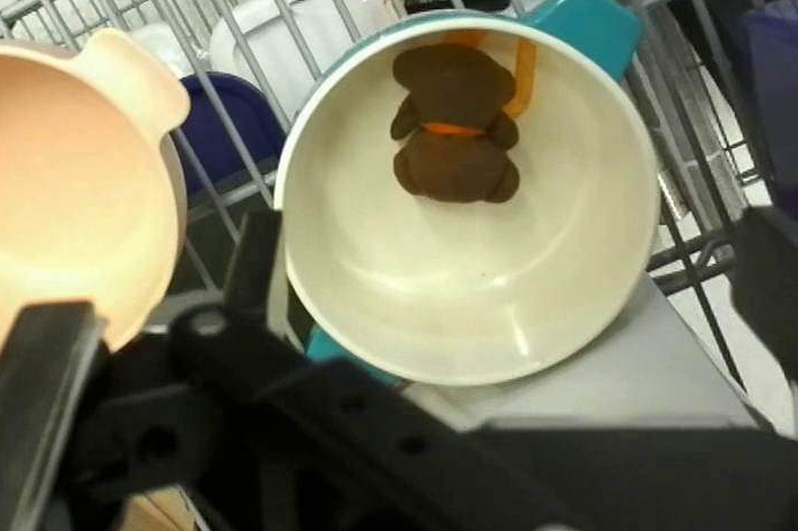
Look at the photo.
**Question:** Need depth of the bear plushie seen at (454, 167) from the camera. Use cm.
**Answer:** Roughly 29.5 centimetres

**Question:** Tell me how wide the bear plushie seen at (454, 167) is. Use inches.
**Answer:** Roughly 1.7 inches

